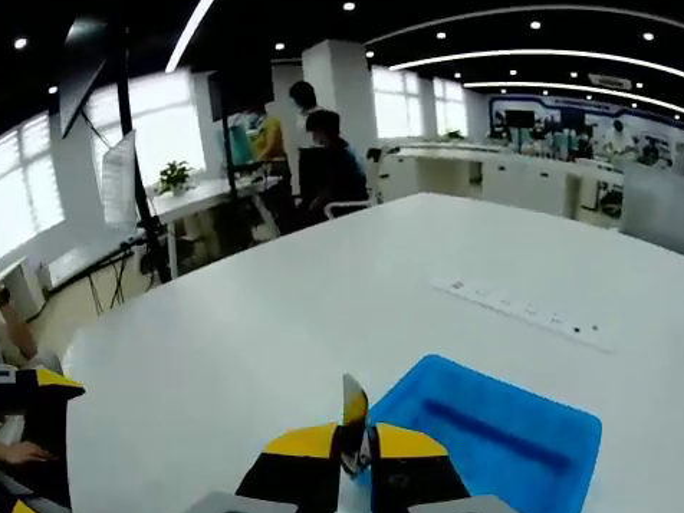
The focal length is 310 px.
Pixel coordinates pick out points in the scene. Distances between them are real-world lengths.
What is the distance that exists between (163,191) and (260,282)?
2.73m

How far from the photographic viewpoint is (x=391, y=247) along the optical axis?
616 millimetres

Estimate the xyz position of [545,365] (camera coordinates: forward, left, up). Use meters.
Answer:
(0.265, -0.224, -0.118)

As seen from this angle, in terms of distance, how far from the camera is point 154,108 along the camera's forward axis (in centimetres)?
316.2

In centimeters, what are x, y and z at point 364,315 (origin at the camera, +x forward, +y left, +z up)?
(40.8, -3.0, -8.0)

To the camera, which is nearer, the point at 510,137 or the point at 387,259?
the point at 387,259

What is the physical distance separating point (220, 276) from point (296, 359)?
0.33 metres

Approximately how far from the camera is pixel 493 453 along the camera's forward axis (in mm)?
186

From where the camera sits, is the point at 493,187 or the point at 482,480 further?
the point at 493,187

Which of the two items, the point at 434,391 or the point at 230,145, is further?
the point at 230,145

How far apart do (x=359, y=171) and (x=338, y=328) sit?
5.399 ft

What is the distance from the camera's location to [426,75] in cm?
504.6

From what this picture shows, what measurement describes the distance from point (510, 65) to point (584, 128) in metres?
1.78

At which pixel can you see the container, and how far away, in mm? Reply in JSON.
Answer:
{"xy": [507, 443], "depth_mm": 190}

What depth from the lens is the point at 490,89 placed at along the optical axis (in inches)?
197.95

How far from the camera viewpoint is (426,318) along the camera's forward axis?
38.4 cm

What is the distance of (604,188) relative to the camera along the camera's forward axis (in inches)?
116.12

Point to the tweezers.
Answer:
[354, 408]

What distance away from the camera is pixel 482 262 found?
514mm
